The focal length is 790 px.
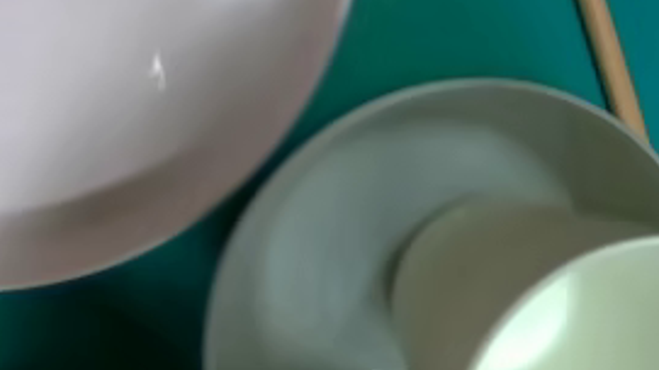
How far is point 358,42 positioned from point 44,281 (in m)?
0.10

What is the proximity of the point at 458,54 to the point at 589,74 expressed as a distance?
38 millimetres

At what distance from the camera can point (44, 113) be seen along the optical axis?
7.92 inches

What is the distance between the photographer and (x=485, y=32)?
215 millimetres

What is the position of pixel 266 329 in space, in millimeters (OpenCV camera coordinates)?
(-17, 39, 211)

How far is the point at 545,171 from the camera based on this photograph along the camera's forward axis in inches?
8.43

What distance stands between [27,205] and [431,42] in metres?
0.11

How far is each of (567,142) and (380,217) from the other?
2.11 inches

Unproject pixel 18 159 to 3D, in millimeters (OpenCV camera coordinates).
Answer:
(-79, -6, 202)

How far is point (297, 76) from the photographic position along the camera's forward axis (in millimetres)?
195

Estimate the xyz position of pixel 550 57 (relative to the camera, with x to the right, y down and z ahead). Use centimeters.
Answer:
(6.1, -3.5, 21.8)

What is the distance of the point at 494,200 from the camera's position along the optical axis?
210 millimetres

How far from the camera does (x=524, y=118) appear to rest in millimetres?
208

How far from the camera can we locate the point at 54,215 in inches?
8.01

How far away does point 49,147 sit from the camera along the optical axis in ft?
0.67

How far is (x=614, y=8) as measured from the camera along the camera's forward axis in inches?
8.58

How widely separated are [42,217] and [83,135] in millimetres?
24

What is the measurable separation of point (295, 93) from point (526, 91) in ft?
0.20

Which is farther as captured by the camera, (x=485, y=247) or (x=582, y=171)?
(x=582, y=171)
